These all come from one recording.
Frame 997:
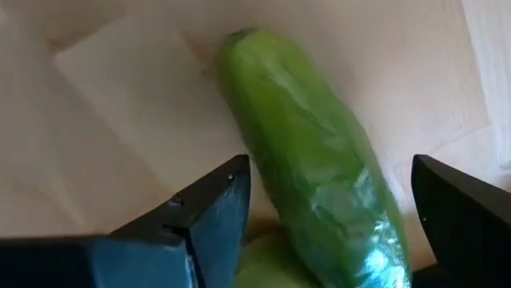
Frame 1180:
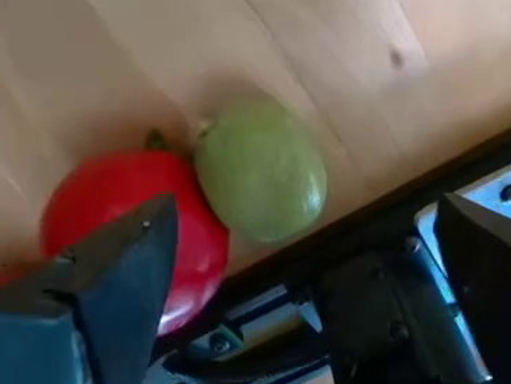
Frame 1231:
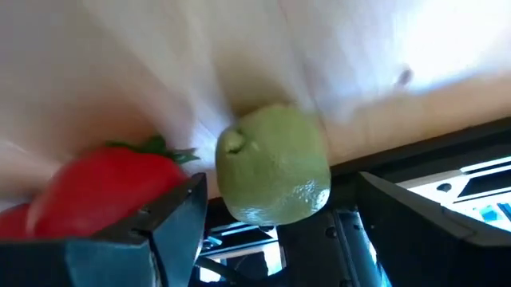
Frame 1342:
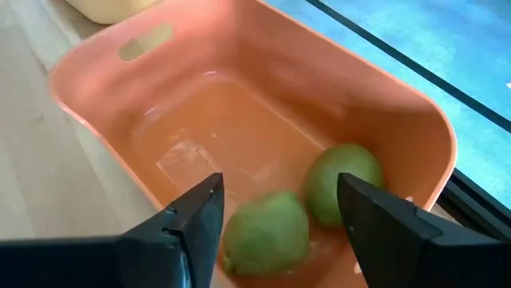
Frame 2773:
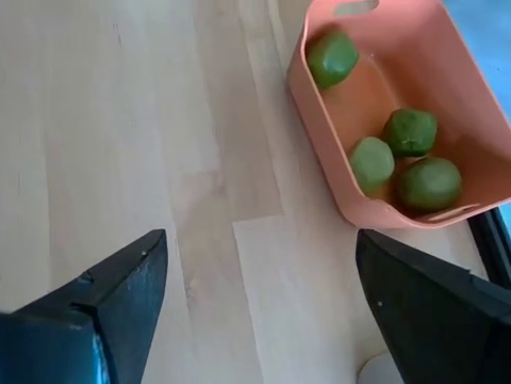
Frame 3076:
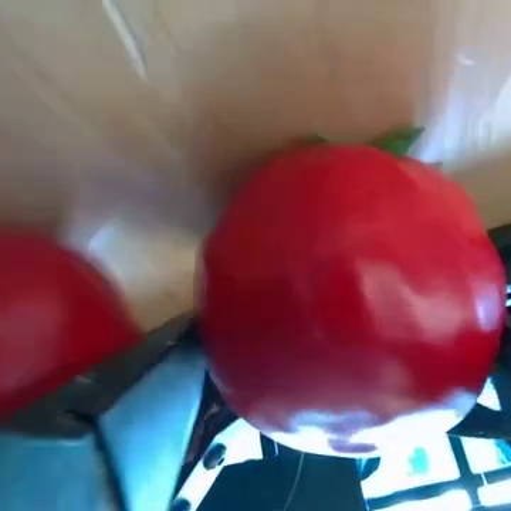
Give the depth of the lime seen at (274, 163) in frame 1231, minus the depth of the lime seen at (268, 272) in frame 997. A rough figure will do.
-47 mm
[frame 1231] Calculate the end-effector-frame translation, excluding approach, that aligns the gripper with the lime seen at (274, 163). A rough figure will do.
4 mm to the left; 18 mm up
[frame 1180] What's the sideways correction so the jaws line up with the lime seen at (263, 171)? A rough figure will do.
14 mm to the left
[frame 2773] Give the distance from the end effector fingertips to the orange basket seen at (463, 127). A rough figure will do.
293 mm
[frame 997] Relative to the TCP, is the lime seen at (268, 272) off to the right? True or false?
false
